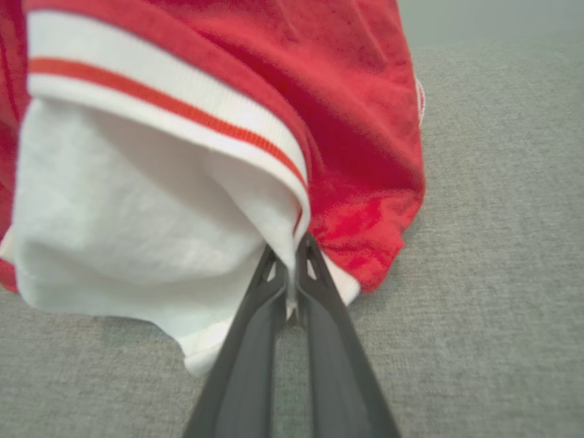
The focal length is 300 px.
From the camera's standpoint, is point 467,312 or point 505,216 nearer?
point 467,312

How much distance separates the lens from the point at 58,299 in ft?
0.301

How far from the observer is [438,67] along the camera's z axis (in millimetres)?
229

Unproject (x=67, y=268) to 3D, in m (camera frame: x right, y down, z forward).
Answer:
(-0.066, 0.015, 0.084)

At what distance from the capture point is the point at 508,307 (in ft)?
0.349

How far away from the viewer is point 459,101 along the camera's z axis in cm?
19.1

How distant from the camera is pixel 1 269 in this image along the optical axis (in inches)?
5.09

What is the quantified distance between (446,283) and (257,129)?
0.091m

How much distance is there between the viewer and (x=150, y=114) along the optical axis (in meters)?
0.065

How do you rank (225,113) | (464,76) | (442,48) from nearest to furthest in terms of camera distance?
1. (225,113)
2. (464,76)
3. (442,48)

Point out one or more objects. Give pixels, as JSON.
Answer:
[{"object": "crumpled red jersey", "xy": [365, 121]}]

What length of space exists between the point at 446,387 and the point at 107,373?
0.121 m

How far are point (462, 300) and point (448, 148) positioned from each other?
0.087 m

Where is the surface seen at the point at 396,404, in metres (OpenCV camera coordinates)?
(0.032, 0.058, 0.094)

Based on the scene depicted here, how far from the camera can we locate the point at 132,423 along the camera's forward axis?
10.1 centimetres

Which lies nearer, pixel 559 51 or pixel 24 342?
pixel 24 342

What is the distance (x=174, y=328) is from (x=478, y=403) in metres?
0.104

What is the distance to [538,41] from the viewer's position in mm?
245
